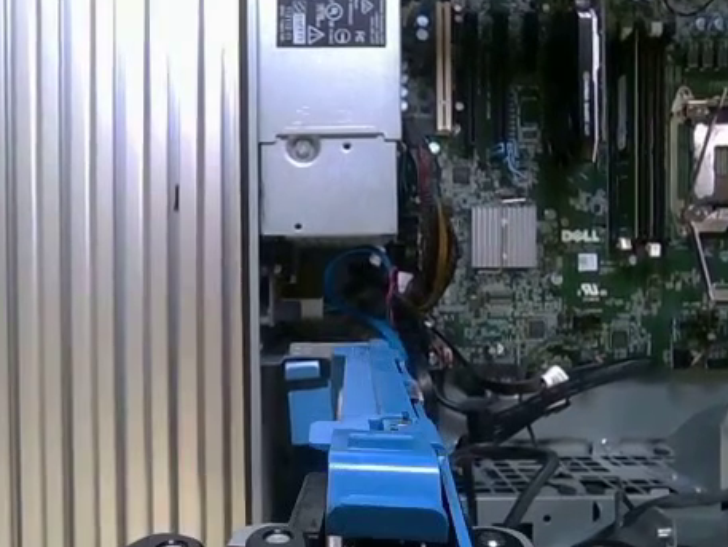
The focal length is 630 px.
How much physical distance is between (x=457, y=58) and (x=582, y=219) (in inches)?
5.43

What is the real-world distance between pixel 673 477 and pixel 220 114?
15.11 inches

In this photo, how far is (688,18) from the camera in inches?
17.44

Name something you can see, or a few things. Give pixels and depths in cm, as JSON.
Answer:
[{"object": "ribbed table", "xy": [53, 314], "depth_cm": 43.7}, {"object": "blue carrier", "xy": [394, 527], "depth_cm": 10.3}]

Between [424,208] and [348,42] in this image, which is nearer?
[348,42]

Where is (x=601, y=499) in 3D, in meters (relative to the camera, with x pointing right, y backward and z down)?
(0.135, -0.361, 0.129)

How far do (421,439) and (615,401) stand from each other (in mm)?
371

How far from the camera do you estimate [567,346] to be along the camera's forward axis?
442 mm

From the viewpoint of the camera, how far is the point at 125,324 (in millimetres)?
442

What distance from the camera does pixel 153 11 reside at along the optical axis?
449 millimetres

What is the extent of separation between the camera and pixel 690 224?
1.438 ft

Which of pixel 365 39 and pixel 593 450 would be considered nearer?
pixel 365 39

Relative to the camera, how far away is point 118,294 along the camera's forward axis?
44.2cm

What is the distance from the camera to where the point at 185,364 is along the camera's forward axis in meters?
0.444

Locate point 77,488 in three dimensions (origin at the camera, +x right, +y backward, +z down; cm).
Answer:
(-20.9, -43.7, 15.6)

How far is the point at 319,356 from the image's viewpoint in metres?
0.297

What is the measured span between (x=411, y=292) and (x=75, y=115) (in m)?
0.273

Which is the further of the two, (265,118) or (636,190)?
(636,190)
